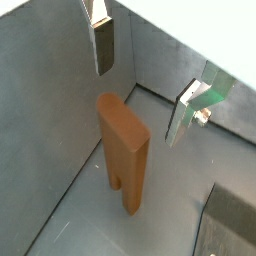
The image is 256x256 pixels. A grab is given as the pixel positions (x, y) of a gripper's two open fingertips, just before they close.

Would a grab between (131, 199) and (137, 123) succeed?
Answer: No

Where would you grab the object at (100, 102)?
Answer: [[96, 120], [151, 165]]

